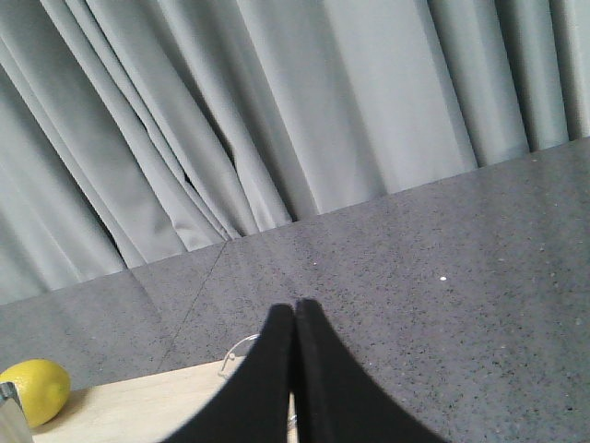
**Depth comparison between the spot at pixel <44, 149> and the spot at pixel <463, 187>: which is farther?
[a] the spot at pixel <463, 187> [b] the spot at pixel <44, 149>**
[b]

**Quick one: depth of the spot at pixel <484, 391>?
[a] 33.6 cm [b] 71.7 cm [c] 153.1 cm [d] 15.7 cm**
[a]

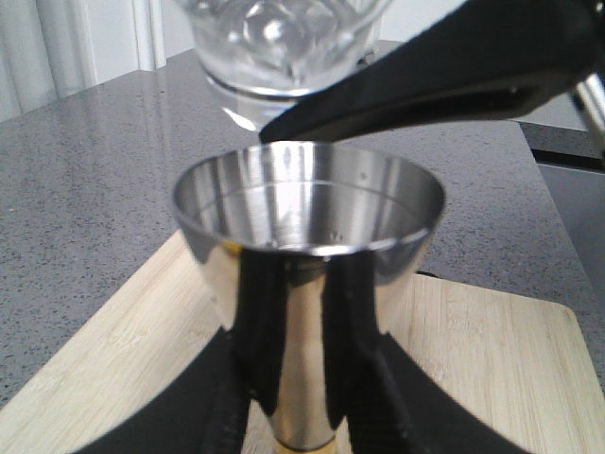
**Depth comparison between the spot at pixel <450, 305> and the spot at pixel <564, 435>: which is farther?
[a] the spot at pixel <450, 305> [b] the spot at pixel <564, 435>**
[a]

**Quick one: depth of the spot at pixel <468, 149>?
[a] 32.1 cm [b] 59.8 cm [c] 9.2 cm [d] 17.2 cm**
[b]

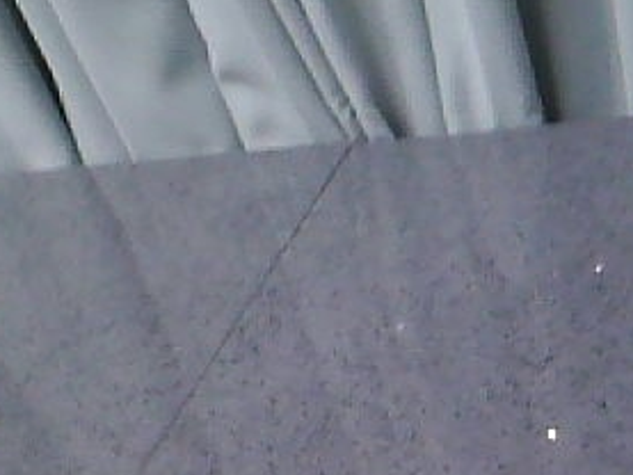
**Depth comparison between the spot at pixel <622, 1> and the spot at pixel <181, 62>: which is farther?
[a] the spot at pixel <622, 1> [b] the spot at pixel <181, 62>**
[b]

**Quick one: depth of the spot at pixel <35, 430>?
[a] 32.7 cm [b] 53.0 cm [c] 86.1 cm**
[b]

